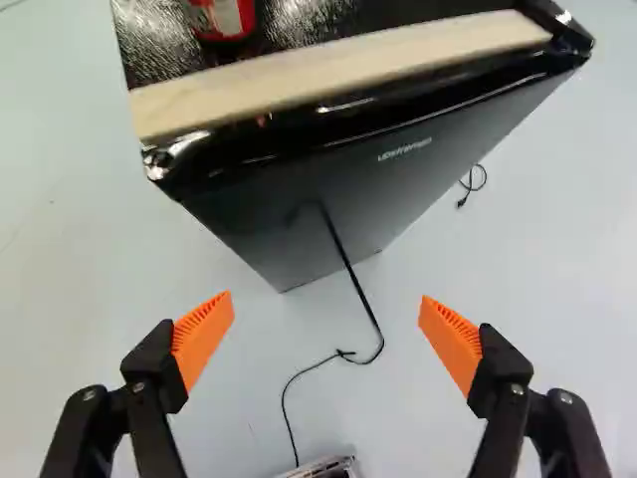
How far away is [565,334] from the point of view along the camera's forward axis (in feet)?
3.283

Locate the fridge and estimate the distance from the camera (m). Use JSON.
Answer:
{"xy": [342, 185], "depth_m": 0.303}

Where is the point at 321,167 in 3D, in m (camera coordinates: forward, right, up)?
(0.246, -0.008, 0.087)

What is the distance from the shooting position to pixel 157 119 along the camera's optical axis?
0.628 feet

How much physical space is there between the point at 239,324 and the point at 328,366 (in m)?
0.364

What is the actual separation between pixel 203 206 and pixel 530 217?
4.733 feet

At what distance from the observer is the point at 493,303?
1.016 m

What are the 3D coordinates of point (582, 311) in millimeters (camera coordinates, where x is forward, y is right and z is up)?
(1035, 1127, -262)

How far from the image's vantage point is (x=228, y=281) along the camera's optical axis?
2.939ft

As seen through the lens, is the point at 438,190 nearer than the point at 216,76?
No

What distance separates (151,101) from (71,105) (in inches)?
58.77

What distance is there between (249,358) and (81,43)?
1.854 metres

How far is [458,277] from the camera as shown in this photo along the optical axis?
1.036 meters

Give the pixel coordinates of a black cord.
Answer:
(361, 298)

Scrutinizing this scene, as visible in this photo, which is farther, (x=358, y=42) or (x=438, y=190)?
(x=438, y=190)

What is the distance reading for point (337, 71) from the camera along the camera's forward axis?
0.717ft

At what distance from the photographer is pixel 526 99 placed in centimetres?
29.2

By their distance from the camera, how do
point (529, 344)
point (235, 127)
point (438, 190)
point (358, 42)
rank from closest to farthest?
point (235, 127) → point (358, 42) → point (438, 190) → point (529, 344)

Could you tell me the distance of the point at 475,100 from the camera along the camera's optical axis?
0.249m
